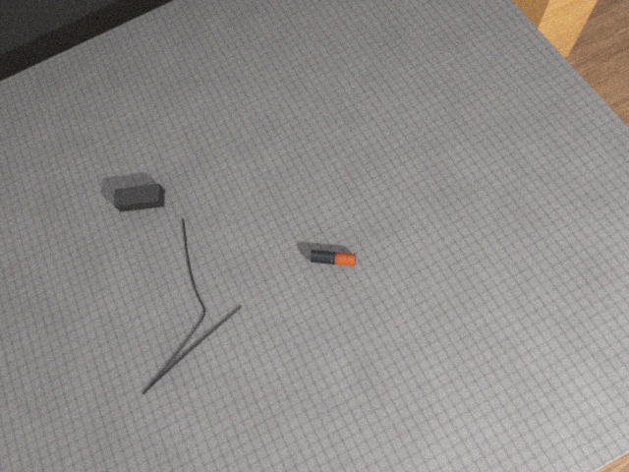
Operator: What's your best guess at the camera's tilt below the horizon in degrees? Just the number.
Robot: 68
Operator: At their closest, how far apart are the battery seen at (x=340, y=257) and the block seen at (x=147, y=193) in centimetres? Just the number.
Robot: 25.3
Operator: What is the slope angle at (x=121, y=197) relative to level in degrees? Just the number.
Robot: 0
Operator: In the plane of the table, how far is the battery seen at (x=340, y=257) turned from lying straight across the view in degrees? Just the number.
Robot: 8
